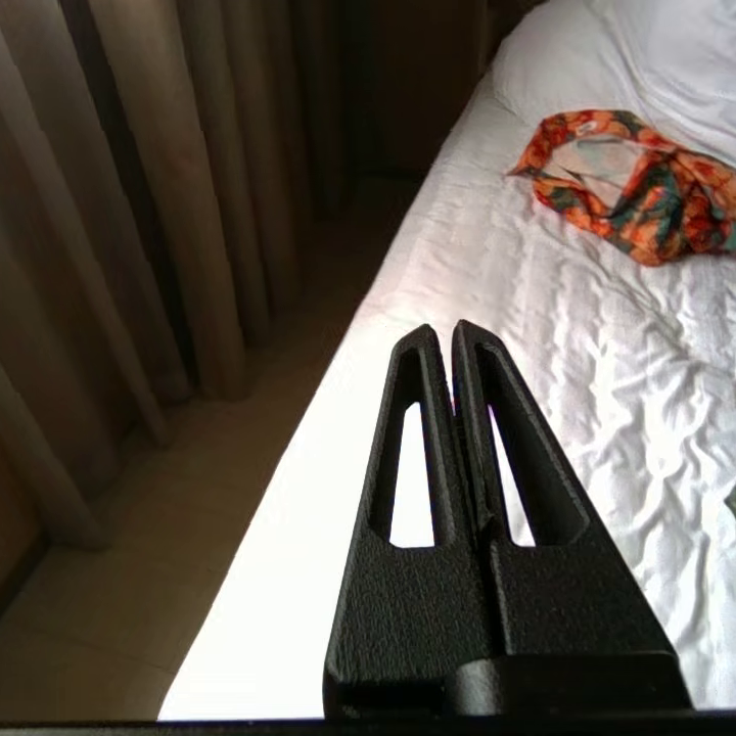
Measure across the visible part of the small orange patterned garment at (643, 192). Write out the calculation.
Actual size ≈ 19.3 cm
Endpoints: (616, 246), (669, 141)
Size in the image = sqrt((669 - 616)^2 + (246 - 141)^2) = 118 px
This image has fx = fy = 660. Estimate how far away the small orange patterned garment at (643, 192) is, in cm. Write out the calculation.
Depth = focal length * actual size / size in the image = 660 * 19.3 / 118 = 107.9 cm
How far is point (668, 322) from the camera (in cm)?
97.5
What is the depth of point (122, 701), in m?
1.168
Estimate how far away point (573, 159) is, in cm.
119.4
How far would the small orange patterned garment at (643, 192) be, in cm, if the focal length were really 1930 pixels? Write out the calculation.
Depth = focal length * actual size / size in the image = 1930 * 19.3 / 118 = 315.7 cm
